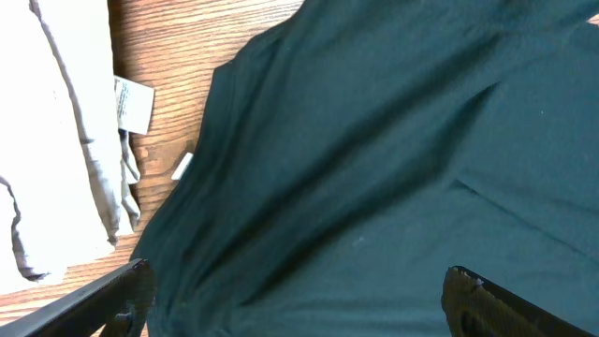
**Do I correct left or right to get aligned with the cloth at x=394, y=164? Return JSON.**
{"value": "right"}

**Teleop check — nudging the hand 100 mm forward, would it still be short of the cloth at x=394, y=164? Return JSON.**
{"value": true}

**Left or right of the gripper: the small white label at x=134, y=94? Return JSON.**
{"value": "left"}

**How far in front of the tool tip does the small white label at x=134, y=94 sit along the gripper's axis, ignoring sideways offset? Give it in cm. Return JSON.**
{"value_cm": 16.1}

